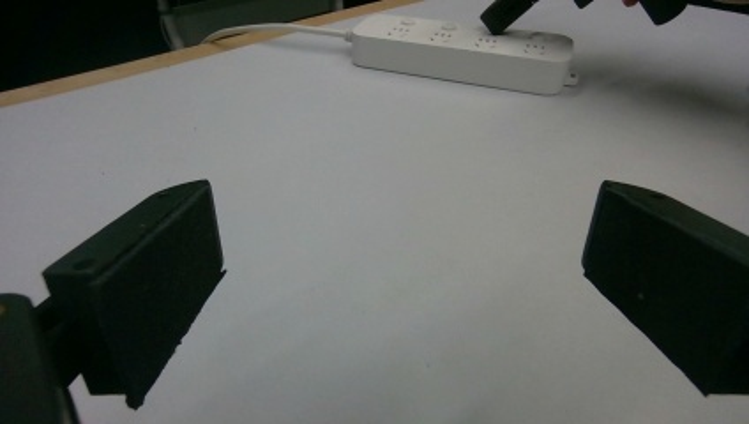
How long is the white power strip, as best you can tell (cm)? 19.9 centimetres
What distance is the white power strip from the camera at (cm)? 33.0 centimetres
